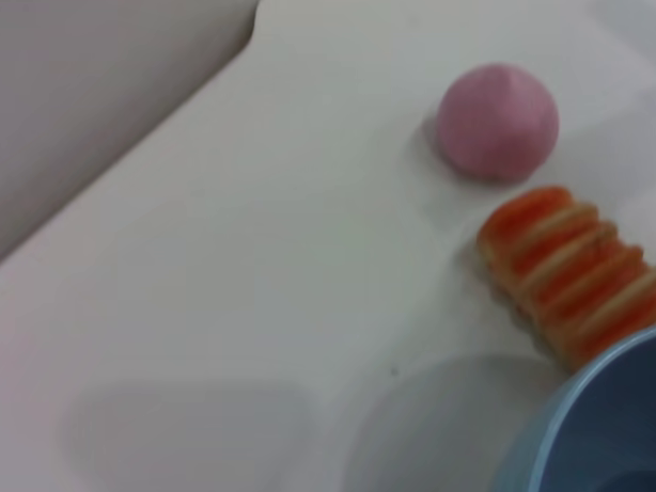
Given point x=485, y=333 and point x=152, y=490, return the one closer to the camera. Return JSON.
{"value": "point x=152, y=490"}
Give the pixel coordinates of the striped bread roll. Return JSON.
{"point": [575, 272]}
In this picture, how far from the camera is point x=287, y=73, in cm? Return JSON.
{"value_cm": 41.3}
